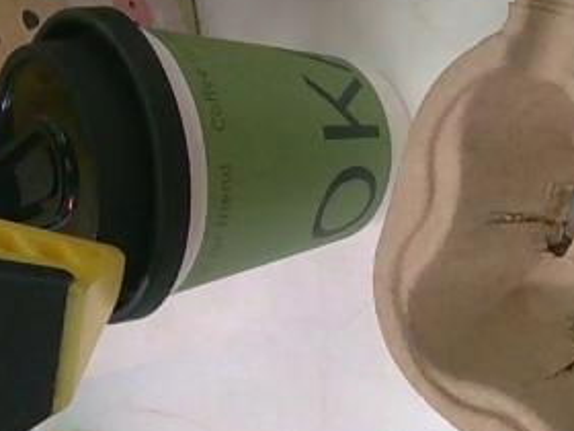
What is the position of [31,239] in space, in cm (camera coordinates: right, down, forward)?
(-5.4, 0.5, 17.3)

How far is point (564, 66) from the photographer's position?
18.4cm

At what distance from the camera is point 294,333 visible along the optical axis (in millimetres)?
340

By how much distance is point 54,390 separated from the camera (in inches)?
6.79

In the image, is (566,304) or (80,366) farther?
(566,304)

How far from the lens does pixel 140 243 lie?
202 mm

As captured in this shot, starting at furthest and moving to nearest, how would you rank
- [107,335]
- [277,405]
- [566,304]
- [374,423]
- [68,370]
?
[107,335]
[277,405]
[374,423]
[566,304]
[68,370]

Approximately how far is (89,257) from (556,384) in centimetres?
11.8

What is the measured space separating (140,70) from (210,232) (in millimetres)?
44

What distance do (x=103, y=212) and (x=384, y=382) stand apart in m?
0.147

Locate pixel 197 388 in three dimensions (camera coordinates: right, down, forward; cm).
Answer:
(-4.5, 8.8, 40.6)

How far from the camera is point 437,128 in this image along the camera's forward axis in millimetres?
201

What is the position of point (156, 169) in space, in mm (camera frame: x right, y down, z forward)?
(-32, -11, 200)

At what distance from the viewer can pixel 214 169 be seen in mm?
210

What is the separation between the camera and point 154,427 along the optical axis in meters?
0.445

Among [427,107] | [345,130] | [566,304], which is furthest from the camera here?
[345,130]

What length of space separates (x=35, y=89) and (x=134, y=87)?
0.031 metres

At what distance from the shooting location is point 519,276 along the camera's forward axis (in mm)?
227

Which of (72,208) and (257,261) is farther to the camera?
(257,261)

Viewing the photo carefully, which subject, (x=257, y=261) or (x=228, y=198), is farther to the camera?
(x=257, y=261)

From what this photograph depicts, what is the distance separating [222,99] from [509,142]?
76 millimetres

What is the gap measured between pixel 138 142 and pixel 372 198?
92mm

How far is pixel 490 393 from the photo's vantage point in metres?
0.199
